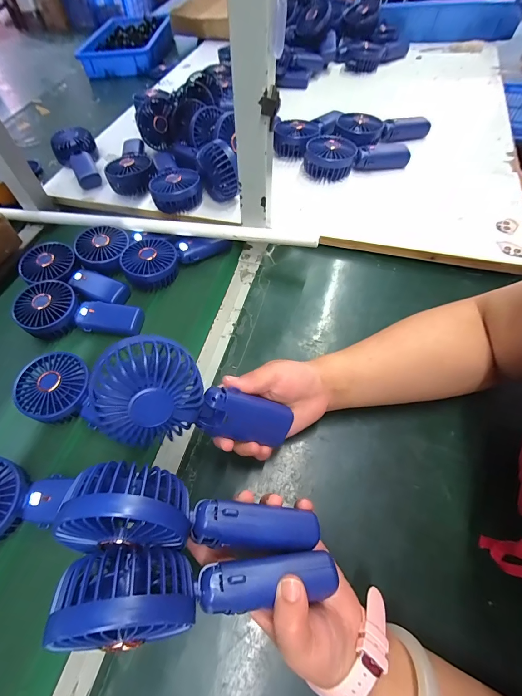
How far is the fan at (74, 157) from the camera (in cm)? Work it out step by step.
Edges: (67, 128), (88, 190)
Real size ≈ 13.1 cm
Apparent size = sqrt((88 - 67)^2 + (190 - 128)^2) = 65 px
Focal length ≈ 310 px
Distance from the camera = focal length * real size / apparent size = 310 * 13.1 / 65 = 62.5 cm
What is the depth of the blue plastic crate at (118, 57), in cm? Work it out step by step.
Edges: (75, 52), (173, 45)
Real size ≈ 33.4 cm
Apparent size = sqrt((173 - 75)^2 + (52 - 45)^2) = 98 px
Distance from the camera = focal length * real size / apparent size = 310 * 33.4 / 98 = 105.7 cm
